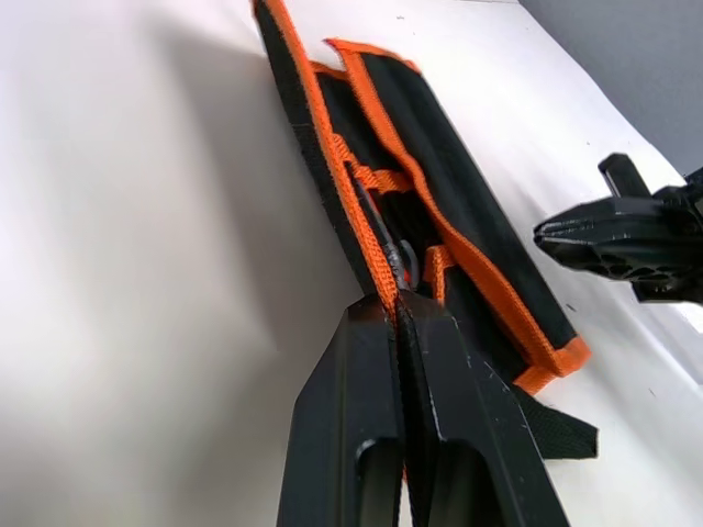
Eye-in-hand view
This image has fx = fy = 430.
Compared to the point at (198,429), how much farther from the lens is the point at (363,47)?
Answer:
4.5 inches
Which object has the greater depth, the point at (397,338) or the point at (146,253)?
Answer:
the point at (146,253)
Do you think the point at (419,359) or the point at (89,210) is closer to the camera?
Answer:
the point at (419,359)
Tell me how far it is between the point at (146,253) and the point at (363,47).
Answer:
5.9 inches
So how far away from us is the point at (77,309) in this picture?
Answer:
3.6 inches
